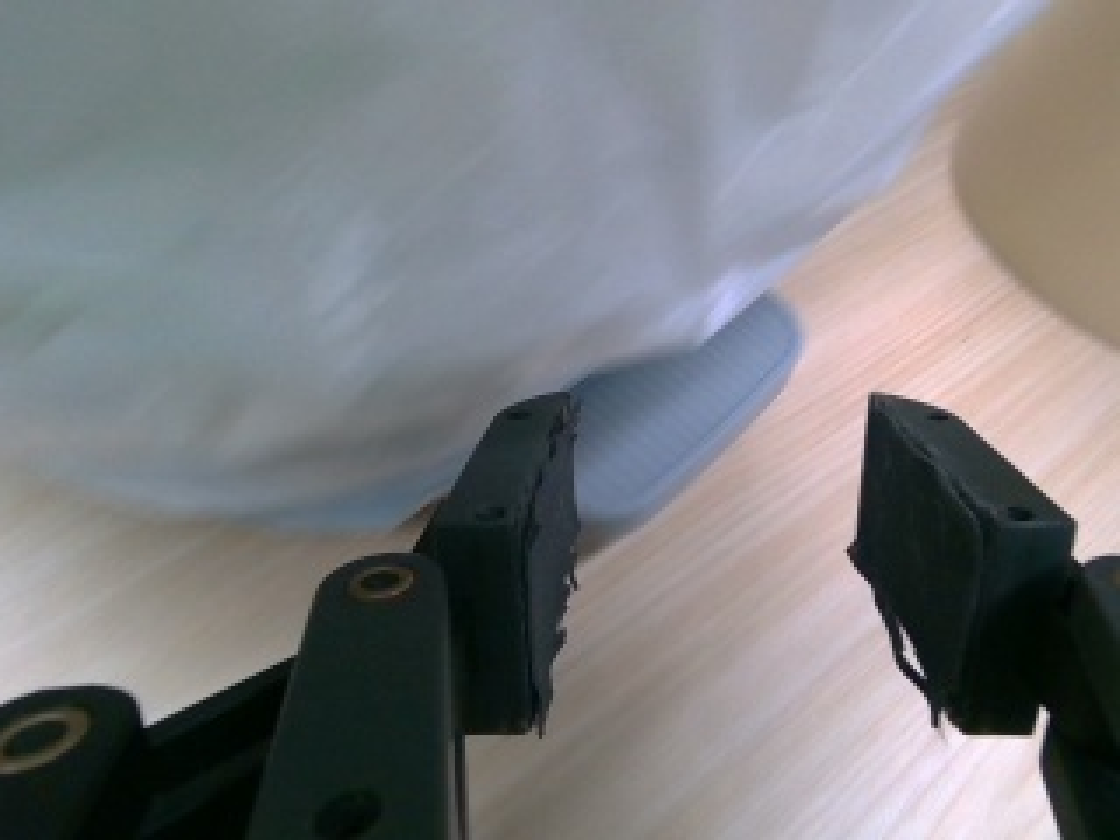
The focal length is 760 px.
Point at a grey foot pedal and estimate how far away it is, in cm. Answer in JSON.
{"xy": [677, 411], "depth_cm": 17.7}
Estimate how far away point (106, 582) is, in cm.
13.6
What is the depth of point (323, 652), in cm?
6.1
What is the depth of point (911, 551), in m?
0.09
